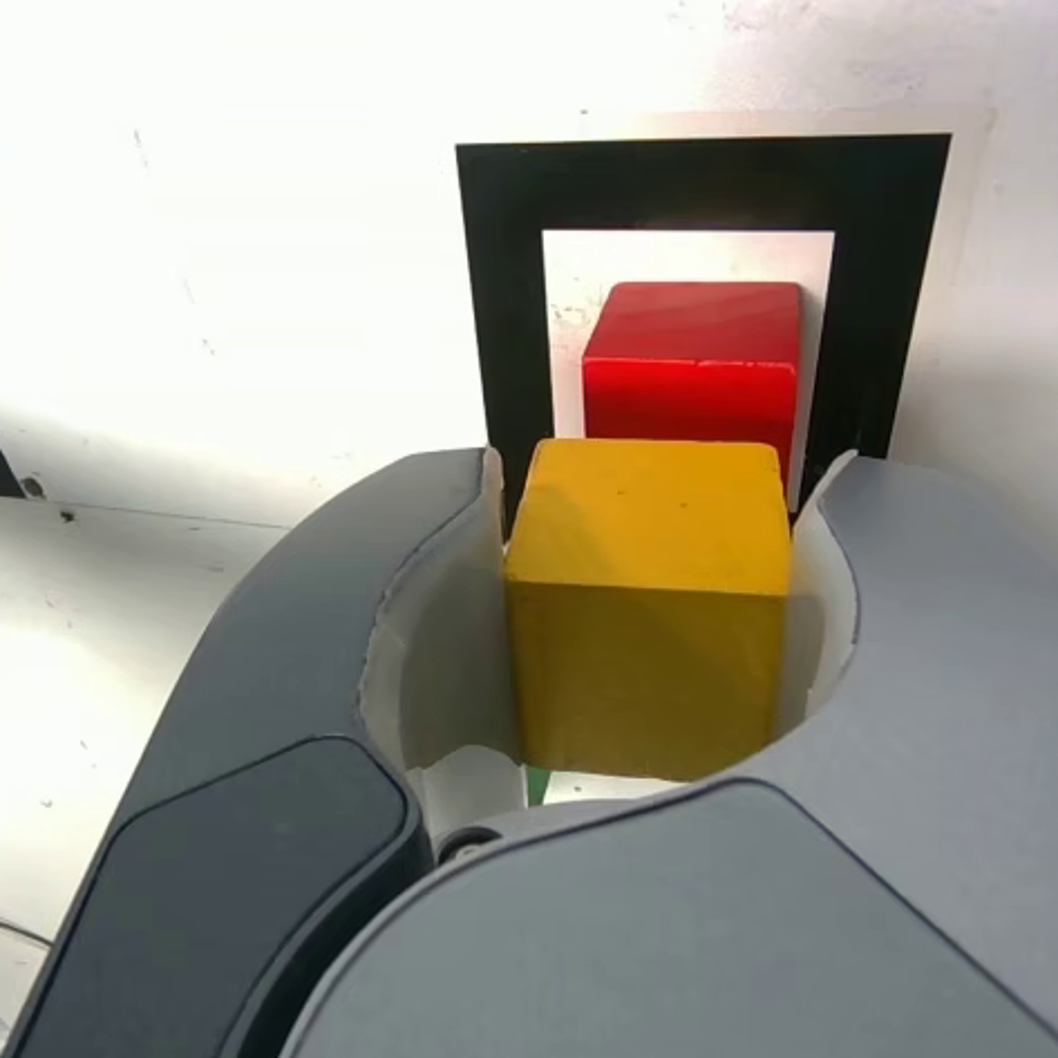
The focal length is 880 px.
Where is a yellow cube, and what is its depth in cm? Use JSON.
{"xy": [647, 596], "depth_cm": 11.6}
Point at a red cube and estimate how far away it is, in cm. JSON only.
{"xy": [694, 383], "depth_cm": 16.1}
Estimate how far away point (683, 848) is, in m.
0.059
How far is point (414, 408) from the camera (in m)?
0.229
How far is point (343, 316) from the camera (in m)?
0.218
